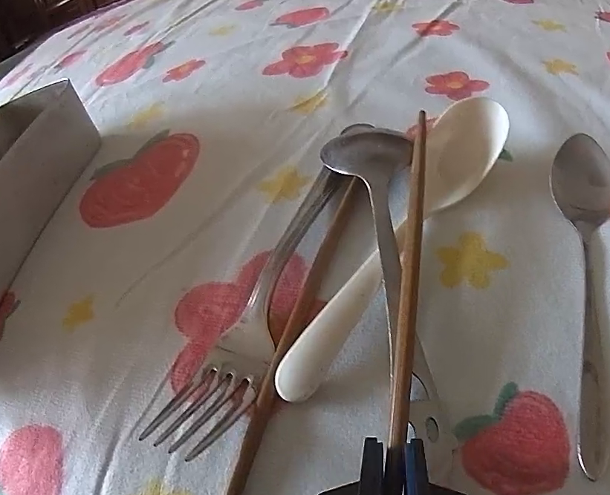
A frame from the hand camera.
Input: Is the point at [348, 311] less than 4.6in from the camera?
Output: no
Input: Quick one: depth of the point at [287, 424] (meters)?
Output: Maybe 0.14m.
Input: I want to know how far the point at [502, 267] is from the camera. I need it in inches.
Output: Close to 6in.
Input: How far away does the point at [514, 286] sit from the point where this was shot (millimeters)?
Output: I'd estimate 149mm.
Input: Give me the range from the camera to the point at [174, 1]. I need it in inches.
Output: Estimated at 22in.
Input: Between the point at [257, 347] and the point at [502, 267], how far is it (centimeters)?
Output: approx 9cm
